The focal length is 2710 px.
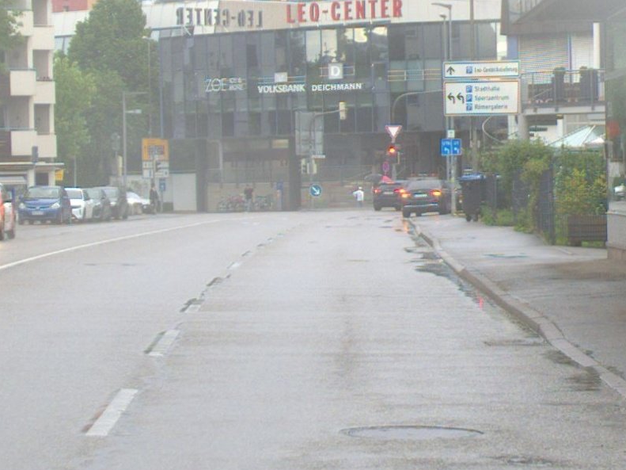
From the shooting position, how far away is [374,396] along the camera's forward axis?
17532 mm

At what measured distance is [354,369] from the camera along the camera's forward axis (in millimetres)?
19778

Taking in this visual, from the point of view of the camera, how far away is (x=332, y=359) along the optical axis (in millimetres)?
20723

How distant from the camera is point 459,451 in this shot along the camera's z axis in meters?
14.2

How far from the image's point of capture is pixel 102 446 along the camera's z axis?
48.1 feet

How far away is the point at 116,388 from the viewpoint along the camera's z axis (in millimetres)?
18043

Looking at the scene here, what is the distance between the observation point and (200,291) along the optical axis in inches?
1237

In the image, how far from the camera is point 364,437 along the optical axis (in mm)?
15123
